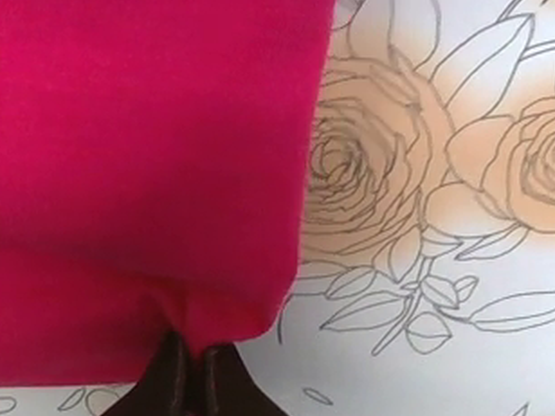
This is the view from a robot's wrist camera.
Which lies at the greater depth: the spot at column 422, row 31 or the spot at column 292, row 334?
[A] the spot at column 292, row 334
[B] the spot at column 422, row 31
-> [A]
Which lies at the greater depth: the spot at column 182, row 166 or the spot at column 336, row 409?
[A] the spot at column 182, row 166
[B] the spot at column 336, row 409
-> [B]
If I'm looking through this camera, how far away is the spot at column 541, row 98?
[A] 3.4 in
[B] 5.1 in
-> [B]
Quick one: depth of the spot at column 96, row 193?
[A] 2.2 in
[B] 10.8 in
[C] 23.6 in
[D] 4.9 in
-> [D]
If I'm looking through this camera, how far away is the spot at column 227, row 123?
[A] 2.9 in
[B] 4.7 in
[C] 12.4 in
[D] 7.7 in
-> [B]
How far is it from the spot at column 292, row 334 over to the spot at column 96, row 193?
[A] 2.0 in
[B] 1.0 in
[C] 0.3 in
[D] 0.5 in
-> [A]
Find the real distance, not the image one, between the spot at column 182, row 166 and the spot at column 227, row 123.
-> 0.4 in
